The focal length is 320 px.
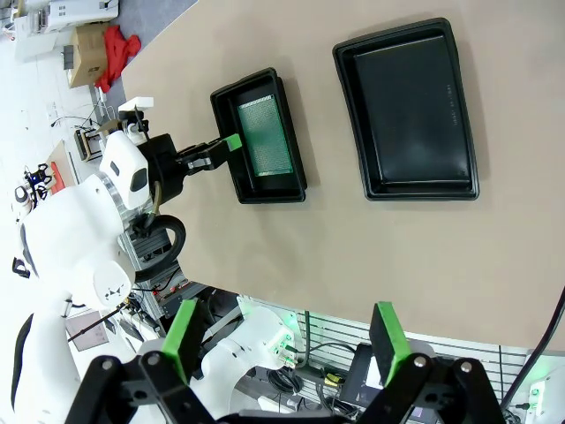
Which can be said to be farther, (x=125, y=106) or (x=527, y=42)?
(x=125, y=106)

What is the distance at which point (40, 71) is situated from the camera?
2.266m

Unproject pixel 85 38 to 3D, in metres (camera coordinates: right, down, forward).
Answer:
(-1.687, -1.563, 2.002)

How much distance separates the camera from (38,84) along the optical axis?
2.279 metres

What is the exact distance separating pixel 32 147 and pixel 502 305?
11.444 feet

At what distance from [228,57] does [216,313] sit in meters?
2.308

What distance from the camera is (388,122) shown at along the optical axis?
13.61 inches

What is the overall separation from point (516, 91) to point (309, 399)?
1.072 m

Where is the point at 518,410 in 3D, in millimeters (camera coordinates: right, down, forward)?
(507, 405, 445)

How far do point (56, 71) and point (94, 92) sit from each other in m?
0.529

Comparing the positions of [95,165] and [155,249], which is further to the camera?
[95,165]

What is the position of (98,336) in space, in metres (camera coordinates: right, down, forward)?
(-1.710, 1.072, 2.460)

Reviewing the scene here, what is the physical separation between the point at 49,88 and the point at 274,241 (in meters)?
3.288

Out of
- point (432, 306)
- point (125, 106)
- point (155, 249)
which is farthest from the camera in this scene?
point (155, 249)

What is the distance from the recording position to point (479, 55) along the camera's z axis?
248mm

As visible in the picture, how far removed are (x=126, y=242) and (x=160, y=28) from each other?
56.93 inches

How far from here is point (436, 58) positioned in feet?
0.912

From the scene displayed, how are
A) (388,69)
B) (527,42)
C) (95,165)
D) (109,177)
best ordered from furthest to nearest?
(95,165) → (109,177) → (388,69) → (527,42)

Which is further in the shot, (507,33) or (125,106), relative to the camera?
(125,106)

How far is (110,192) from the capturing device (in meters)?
0.331

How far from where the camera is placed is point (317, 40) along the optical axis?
35.6 cm

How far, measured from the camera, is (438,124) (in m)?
0.309

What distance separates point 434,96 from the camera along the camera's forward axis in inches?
11.74
